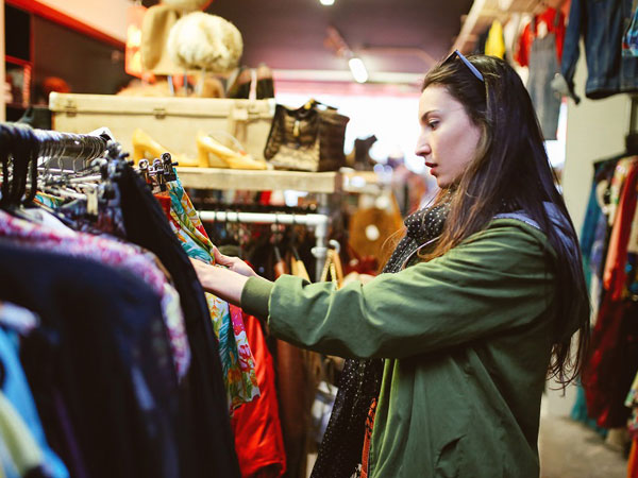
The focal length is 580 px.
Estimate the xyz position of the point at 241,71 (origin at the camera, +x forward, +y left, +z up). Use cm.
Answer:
(255, 34, 74)

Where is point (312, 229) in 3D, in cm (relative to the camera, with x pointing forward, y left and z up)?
(245, 3, 4)

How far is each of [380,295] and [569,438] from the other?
117 inches

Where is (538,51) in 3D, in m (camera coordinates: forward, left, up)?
(3.29, -1.25, 1.07)

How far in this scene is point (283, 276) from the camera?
1008 mm

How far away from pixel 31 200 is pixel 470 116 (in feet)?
2.63

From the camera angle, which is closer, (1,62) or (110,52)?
(1,62)

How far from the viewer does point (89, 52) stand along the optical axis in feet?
16.6

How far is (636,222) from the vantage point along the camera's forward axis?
259 cm

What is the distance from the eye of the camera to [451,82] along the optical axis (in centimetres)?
115

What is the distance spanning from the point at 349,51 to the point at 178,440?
818 cm

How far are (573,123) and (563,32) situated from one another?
762 millimetres

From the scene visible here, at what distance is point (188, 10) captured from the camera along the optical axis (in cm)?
272

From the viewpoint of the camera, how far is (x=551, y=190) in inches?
44.7

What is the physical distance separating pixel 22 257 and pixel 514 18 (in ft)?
12.8

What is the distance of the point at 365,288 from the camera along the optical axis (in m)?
1.03

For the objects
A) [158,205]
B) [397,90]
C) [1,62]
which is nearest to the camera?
[158,205]

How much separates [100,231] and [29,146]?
0.54 feet

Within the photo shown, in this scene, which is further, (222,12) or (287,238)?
(222,12)

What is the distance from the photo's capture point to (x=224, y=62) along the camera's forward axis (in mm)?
2418

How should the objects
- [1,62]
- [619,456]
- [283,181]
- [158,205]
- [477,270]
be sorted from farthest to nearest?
[619,456], [1,62], [283,181], [477,270], [158,205]

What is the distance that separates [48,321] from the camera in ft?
2.02
